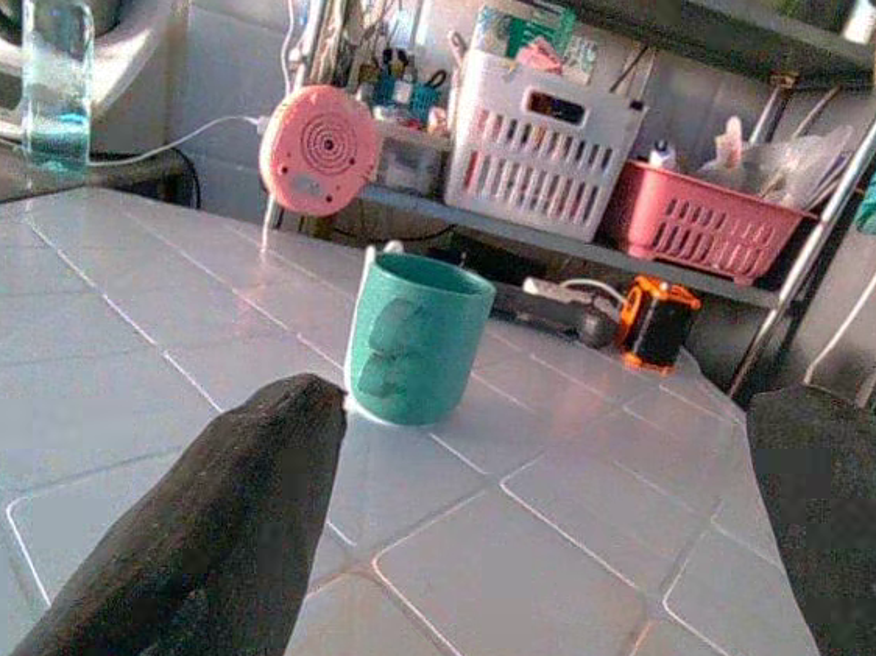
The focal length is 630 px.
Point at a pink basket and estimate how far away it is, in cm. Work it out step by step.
Location: (671, 217)
Opposite edges: (690, 265), (715, 186)
Size in pixels = sqrt((715 - 690)**2 + (265 - 186)**2) = 83 px
Real size ~ 11.3 cm
Depth = focal length * real size / size in pixels = 630 * 11.3 / 83 = 85.8 cm
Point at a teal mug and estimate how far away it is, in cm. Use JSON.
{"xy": [421, 312], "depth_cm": 35.5}
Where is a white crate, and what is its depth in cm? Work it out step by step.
Location: (529, 167)
Opposite edges: (457, 125), (617, 175)
Size in pixels = sqrt((617 - 457)**2 + (175 - 125)**2) = 168 px
Real size ~ 22.4 cm
Depth = focal length * real size / size in pixels = 630 * 22.4 / 168 = 84.0 cm
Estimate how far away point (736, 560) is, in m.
0.361
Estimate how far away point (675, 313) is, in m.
0.683
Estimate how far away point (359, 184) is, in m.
0.790
